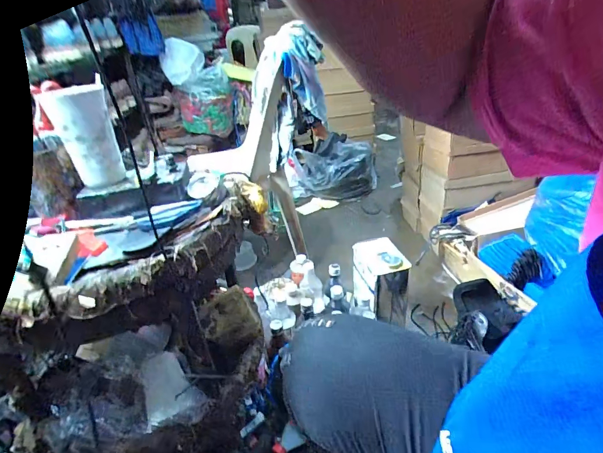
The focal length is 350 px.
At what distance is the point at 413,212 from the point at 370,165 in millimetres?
395

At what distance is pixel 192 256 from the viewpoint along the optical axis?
428 millimetres

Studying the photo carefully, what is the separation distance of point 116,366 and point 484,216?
43.06 inches

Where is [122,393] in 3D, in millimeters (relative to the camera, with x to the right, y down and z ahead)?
(-257, 238, 506)

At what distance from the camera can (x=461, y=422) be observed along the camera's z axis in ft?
0.578

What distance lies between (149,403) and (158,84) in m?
1.526

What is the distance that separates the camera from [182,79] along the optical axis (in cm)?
167.1

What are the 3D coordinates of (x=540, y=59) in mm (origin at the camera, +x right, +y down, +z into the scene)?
(136, -95, 201)

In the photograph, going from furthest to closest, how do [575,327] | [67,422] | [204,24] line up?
[204,24] > [67,422] > [575,327]

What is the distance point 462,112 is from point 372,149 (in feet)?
5.881

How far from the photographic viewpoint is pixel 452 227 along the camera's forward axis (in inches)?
45.02

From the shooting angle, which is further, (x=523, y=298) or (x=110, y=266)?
(x=523, y=298)

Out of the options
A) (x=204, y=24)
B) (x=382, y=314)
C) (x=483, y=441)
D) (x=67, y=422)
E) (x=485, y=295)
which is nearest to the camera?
(x=483, y=441)

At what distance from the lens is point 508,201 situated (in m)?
1.161

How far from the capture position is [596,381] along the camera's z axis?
0.121m

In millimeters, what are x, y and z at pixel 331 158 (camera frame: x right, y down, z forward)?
(143, -324, 1687)

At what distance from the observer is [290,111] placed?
3.242 feet

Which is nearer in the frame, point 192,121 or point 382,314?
point 382,314

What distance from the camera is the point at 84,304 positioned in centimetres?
36.4

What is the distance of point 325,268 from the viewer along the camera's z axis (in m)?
1.430

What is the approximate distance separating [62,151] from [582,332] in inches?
24.46

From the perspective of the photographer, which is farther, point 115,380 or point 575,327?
point 115,380

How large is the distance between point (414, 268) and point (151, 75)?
1.410 m
